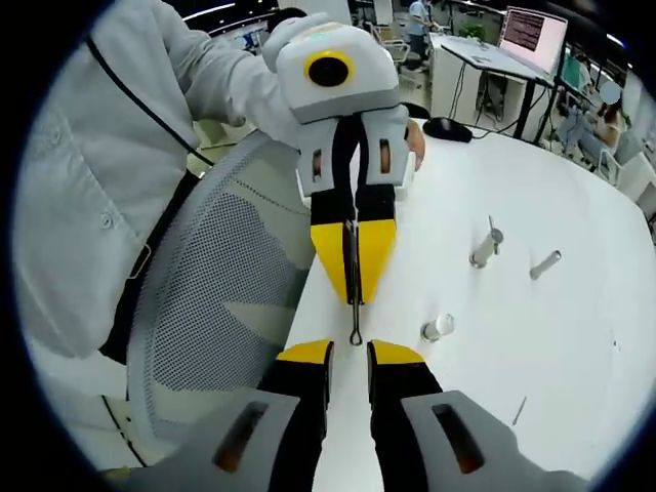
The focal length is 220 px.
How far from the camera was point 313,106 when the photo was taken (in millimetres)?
122

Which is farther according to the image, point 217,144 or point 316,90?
point 217,144

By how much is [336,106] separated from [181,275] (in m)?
0.22

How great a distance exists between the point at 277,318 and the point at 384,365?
0.27 metres

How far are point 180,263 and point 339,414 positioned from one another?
9.60 inches

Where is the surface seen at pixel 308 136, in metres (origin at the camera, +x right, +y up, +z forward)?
(-0.024, 0.081, 0.143)

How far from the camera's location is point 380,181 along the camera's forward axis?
0.396ft

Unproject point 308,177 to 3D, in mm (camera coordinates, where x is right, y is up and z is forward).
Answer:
(-22, 47, 139)

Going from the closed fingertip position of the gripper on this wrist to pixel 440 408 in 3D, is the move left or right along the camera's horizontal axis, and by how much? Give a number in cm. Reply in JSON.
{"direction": "right", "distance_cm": 2.8}

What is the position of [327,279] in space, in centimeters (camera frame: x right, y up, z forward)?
(-1.7, -4.1, 27.8)

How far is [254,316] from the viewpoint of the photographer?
0.28m

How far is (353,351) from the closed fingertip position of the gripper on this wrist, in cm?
11.7

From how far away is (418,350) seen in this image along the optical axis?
8.40 inches

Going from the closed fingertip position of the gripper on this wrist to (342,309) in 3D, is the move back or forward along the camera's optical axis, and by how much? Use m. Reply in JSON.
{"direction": "forward", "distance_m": 0.130}

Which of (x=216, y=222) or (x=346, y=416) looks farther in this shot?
(x=216, y=222)

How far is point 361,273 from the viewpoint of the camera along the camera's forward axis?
117 mm

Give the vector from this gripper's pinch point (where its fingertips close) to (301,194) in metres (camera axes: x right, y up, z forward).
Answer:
(-0.030, 0.098, 0.016)

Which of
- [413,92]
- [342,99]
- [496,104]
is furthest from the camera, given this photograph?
[413,92]

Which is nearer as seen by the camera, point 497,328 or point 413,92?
point 497,328

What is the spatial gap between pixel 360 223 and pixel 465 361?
209 millimetres

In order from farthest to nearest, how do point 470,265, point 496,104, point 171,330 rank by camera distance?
point 496,104, point 470,265, point 171,330

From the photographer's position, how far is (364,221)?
0.389ft

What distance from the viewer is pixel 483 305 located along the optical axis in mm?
219

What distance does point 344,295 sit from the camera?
12.4 centimetres

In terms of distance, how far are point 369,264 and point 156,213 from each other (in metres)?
0.19

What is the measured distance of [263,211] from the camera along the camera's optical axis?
285mm

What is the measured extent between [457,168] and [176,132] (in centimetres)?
42.3
